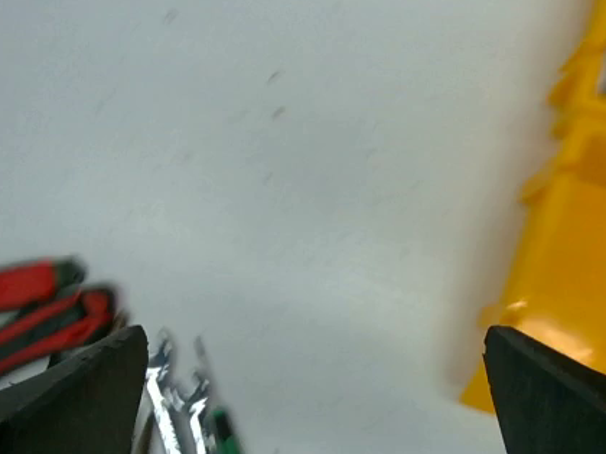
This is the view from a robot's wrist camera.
**In this picture, how far from the camera is the spot at pixel [370, 312]? In cm, please.**
37.5 cm.

**Is the spot at pixel [517, 404] at a shallower depth than the spot at pixel [253, 379]? Return a boolean.**
True

**what's the real distance the spot at pixel [388, 35] to the spot at pixel [352, 446]
In cm, please.**
28.3 cm.

**Tell me the distance between the spot at pixel [517, 404] and the spot at pixel [270, 448]. In cm, please.**
27.4 cm.

**Between the spot at pixel [338, 346] and the spot at pixel [370, 312], what's the distance? In cm, please.**
3.1 cm.

